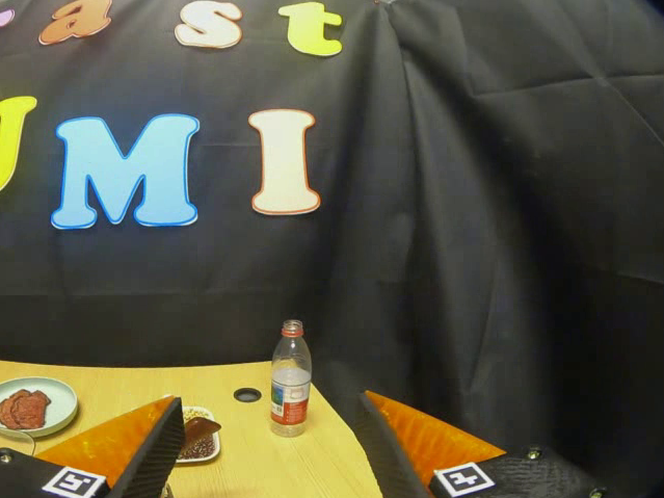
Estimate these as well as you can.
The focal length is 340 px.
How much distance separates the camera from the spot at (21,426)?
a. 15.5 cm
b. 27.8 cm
b. 27.8 cm
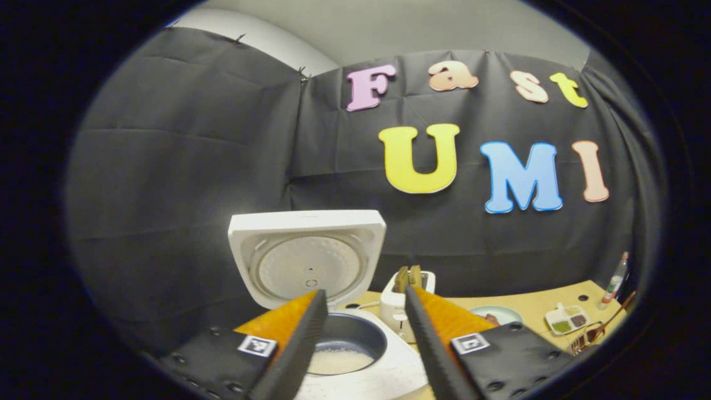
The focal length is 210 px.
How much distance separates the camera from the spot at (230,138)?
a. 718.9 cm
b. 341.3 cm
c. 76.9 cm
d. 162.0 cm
c. 76.9 cm
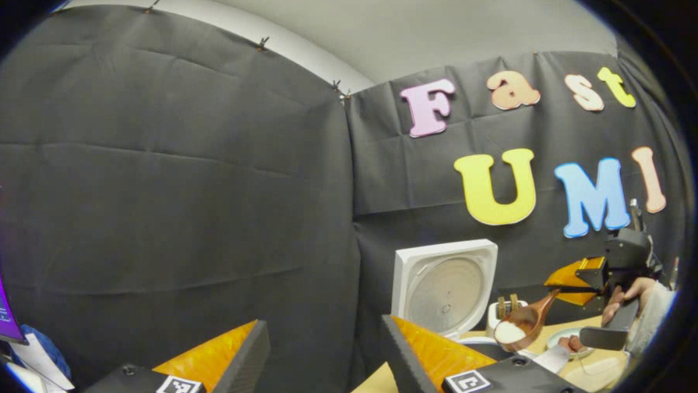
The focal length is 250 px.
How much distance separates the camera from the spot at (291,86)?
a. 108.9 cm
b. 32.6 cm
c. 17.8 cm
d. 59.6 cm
a. 108.9 cm
